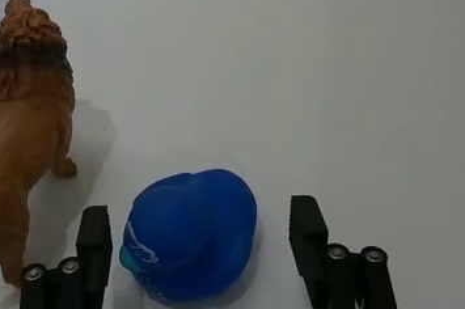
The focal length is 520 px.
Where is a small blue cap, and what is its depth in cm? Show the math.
Pixel: (190, 233)
Opposite edges: (123, 236), (254, 236)
Apparent size = 254 − 123 = 131 px
True size ≈ 4.7 cm
Distance = focal length × true size / apparent size = 520 × 4.7 / 131 = 18.7 cm
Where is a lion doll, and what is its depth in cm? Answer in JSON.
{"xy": [18, 148], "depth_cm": 17.5}
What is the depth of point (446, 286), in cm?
19.1
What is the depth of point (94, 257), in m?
0.151
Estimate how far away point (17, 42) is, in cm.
18.0
